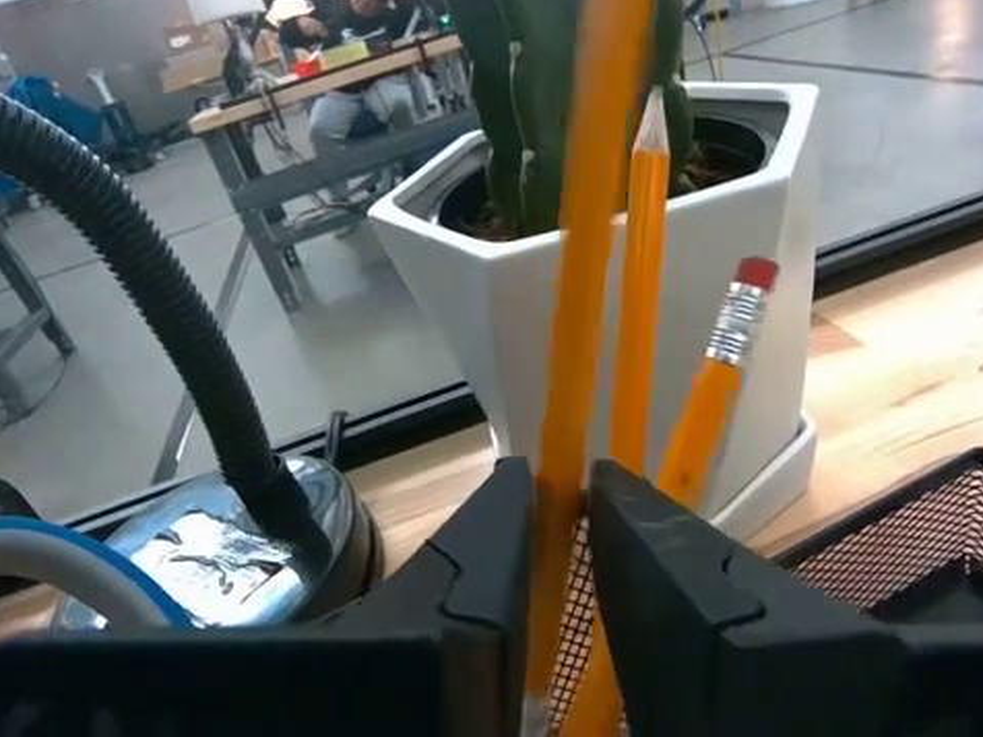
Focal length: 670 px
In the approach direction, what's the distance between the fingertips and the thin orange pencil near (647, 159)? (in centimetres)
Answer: 3.2
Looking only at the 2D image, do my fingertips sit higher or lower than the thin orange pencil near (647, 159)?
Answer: lower
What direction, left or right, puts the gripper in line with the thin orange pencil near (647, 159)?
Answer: right
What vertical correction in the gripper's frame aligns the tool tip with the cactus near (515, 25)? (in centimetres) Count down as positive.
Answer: -8.0
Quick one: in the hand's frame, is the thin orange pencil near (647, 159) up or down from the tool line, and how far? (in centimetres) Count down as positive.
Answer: -5.0
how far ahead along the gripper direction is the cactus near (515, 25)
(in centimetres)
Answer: 9.4
